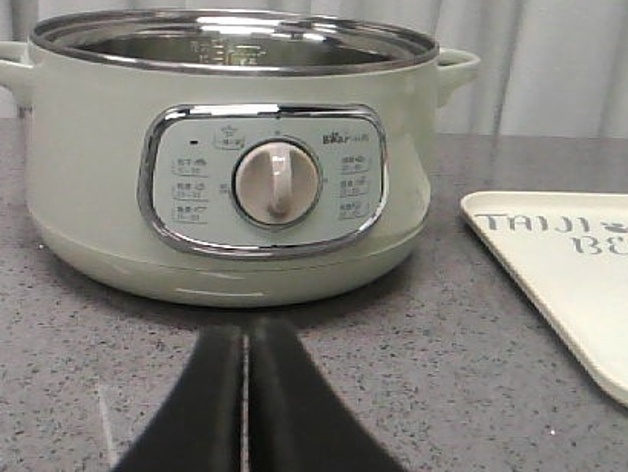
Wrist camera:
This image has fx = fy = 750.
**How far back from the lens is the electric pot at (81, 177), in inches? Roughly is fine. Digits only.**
15

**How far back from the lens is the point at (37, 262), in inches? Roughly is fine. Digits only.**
18

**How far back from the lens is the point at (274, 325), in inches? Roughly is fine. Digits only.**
4

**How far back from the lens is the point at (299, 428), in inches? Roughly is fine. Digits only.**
3

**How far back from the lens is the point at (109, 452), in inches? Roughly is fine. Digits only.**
12

